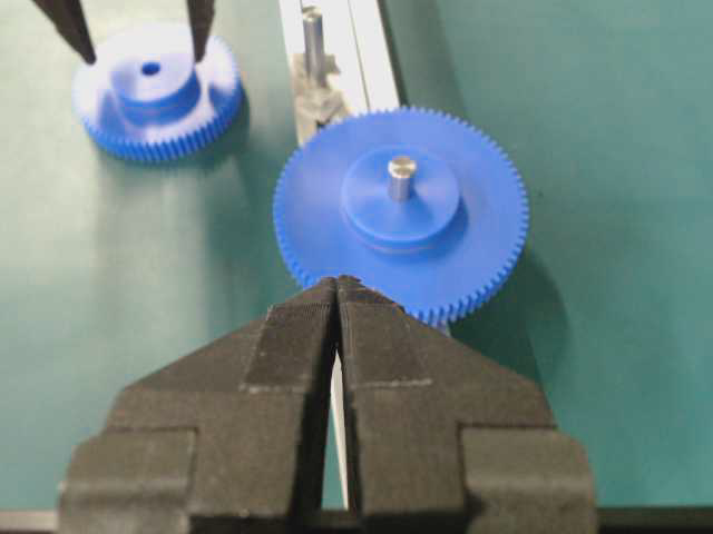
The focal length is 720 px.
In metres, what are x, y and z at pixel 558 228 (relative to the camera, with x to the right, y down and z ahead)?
(0.113, -0.027, 0.397)

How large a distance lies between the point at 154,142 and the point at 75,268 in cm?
8.1

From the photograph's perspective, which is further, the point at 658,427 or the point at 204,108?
the point at 204,108

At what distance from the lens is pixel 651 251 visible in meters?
0.39

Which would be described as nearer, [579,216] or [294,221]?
[294,221]

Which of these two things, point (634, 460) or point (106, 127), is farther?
point (106, 127)

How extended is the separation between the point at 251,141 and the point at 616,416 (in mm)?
247

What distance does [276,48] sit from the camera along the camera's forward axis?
0.46 m

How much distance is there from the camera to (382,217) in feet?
1.07

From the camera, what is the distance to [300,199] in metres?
0.34

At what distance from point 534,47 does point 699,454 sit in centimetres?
26.5

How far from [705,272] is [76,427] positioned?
0.33 metres

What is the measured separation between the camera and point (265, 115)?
16.97 inches

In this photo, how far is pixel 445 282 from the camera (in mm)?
323

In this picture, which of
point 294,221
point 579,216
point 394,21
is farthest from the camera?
point 394,21

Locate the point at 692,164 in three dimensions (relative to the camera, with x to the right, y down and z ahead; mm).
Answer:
(197, -66, 419)

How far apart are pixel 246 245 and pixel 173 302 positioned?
0.161ft

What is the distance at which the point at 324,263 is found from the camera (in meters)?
0.33

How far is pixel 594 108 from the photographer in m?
0.44

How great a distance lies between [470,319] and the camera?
1.212ft

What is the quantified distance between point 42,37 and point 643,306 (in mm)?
395

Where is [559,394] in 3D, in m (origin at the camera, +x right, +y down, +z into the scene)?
(0.101, 0.057, 0.351)

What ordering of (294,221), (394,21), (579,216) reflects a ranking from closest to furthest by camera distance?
(294,221) → (579,216) → (394,21)
